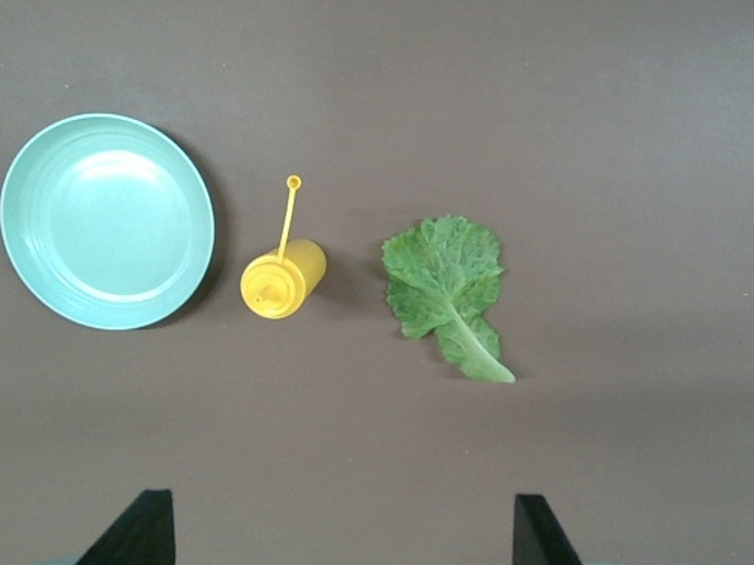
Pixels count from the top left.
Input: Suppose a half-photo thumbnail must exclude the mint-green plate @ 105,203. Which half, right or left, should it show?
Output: Right.
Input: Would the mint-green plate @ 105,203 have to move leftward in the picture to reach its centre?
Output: No.
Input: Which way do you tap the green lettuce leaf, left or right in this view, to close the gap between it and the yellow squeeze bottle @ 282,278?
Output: Left.
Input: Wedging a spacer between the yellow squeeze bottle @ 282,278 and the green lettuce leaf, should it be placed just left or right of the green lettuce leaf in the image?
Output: Left.
